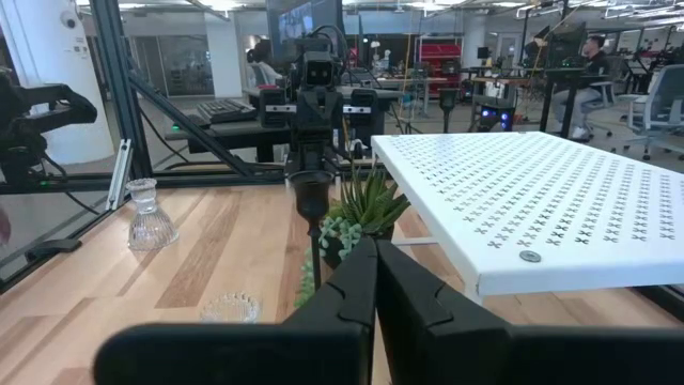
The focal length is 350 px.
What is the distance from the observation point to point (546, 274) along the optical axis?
0.607 ft

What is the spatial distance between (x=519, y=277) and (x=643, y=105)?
4941 millimetres

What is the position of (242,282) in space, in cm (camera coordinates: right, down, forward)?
(-11.9, 10.3, 41.1)

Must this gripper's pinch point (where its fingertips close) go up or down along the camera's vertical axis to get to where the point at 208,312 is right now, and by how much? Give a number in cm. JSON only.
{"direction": "down", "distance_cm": 10.1}

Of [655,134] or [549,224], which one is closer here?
[549,224]

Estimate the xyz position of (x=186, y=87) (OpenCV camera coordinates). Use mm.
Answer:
(-1639, -1134, 3638)

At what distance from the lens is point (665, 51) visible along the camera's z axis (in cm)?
384.5

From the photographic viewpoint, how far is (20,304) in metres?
0.376

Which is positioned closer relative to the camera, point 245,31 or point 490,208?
point 490,208

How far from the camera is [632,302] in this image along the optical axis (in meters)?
0.369

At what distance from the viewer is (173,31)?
3.497m

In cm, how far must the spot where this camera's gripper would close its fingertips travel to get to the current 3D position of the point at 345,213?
29.0

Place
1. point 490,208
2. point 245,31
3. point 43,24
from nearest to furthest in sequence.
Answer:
point 490,208
point 43,24
point 245,31

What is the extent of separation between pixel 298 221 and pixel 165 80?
146.57 inches

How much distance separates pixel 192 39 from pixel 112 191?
346.6 cm

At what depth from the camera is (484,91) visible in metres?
3.907

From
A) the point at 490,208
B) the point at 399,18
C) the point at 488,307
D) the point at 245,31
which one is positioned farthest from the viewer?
the point at 399,18

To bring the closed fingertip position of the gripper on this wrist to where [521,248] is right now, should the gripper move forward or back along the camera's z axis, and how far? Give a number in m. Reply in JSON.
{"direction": "forward", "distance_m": 0.087}

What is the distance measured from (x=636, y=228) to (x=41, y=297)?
0.555 m

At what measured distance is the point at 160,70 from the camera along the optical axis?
11.695 ft

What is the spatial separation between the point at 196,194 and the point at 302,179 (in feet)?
1.678

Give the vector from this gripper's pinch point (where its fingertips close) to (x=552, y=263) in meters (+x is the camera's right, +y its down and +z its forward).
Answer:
(0.102, 0.018, 0.076)

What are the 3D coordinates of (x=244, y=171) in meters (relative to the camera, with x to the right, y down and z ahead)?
(-0.206, -0.049, 0.729)

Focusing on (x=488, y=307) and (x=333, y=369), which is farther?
(x=488, y=307)

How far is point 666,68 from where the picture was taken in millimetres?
3591

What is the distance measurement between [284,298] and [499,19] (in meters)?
4.430

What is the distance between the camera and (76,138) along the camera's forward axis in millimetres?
3013
